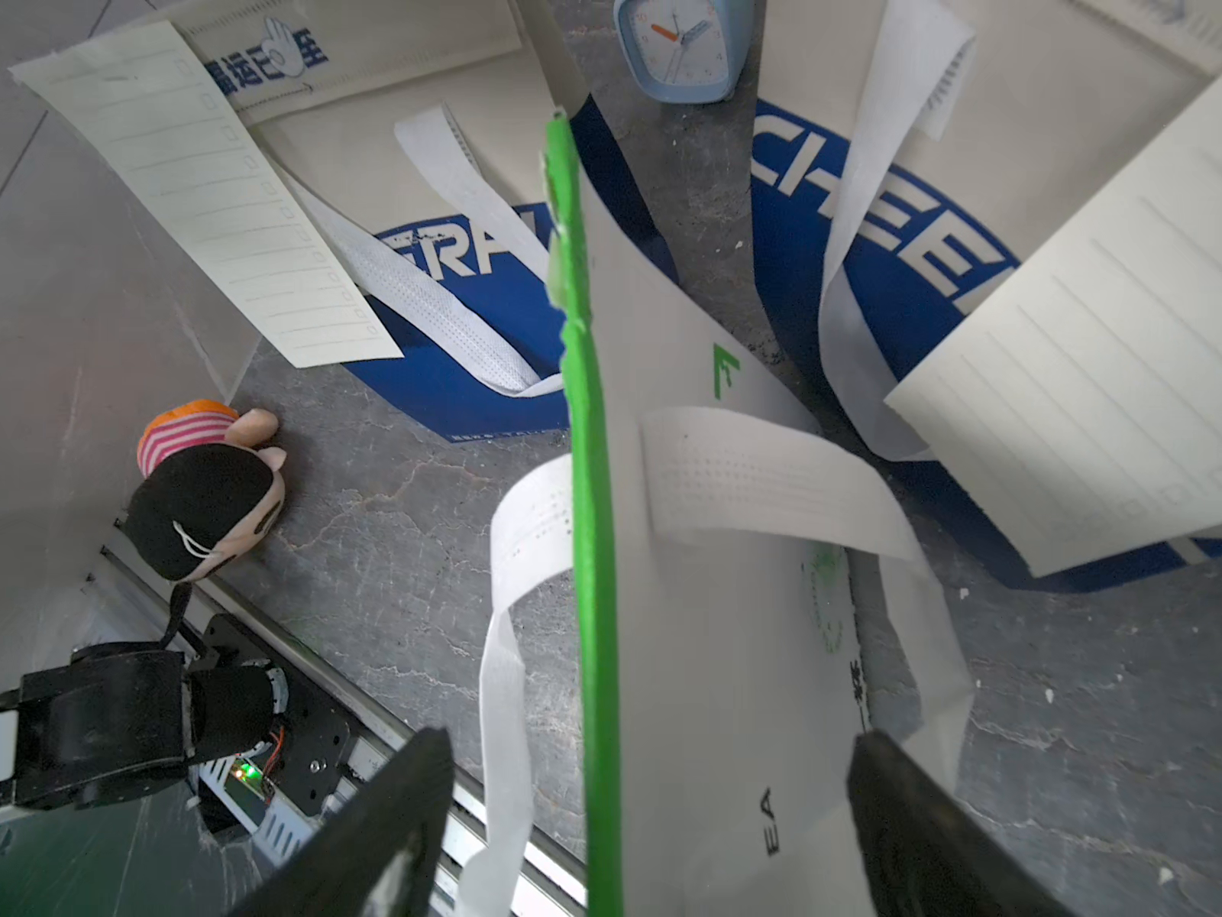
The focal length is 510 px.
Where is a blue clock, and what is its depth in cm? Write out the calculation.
Position in the image: (686, 40)
Opposite edges: (624, 51), (747, 51)
Span in pixels = 747 - 624 = 123 px
Physical span: about 9.5 cm
Distance from the camera = focal length * physical span / span in pixels = 510 * 9.5 / 123 = 39.4 cm
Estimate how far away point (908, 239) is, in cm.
16.8
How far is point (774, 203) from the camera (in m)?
0.211
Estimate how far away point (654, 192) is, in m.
0.423
